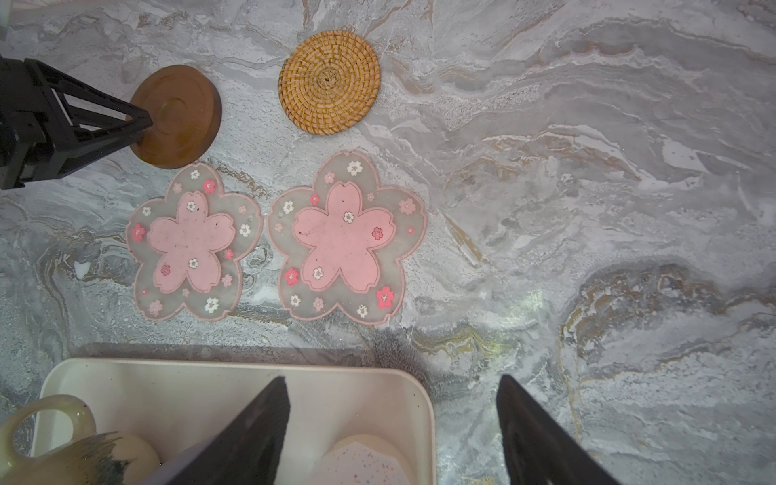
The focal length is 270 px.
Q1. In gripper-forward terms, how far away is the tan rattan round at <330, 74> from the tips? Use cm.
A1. 25.8

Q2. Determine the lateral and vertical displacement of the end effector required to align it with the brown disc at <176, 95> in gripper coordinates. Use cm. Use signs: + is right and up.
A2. -22.9, 8.2

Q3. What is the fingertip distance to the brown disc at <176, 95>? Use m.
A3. 0.364

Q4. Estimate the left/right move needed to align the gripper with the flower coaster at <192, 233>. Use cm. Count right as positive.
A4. -19.9

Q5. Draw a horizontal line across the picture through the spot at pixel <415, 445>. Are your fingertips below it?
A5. no

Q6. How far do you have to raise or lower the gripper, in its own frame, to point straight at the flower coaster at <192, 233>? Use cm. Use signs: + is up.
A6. -3.6

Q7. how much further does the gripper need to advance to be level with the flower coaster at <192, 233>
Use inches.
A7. 7.5

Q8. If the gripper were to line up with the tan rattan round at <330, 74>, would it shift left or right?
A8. left

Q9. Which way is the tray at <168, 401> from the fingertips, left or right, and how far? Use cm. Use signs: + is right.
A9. -20.8

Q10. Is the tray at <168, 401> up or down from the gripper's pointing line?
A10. down

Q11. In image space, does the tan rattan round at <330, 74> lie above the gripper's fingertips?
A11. yes

